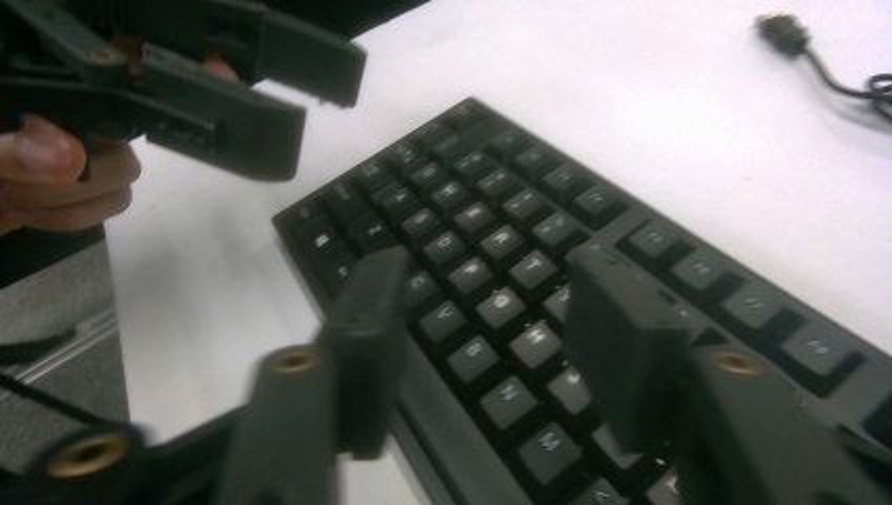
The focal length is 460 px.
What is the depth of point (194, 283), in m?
0.227
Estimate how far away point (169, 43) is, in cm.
18.1
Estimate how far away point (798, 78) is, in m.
0.232
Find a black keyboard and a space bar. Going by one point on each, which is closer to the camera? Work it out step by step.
Black keyboard: at (472, 194), depth: about 20.0 cm
Space bar: at (478, 478), depth: about 12.8 cm
Depths: 12.8 < 20.0
Closer to the camera: space bar
